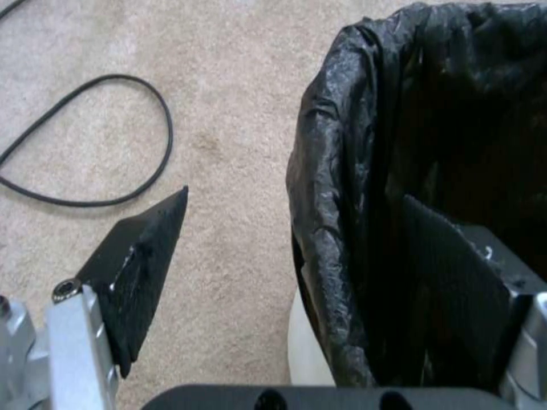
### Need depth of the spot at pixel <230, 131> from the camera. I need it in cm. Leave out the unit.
46.9

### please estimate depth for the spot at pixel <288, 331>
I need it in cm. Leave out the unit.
34.9

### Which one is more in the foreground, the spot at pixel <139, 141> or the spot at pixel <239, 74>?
spot at pixel <139, 141>

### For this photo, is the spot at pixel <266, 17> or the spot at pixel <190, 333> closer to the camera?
spot at pixel <190, 333>

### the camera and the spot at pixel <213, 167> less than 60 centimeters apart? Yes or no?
Yes.

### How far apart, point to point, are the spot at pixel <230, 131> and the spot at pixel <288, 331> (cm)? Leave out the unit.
25.9

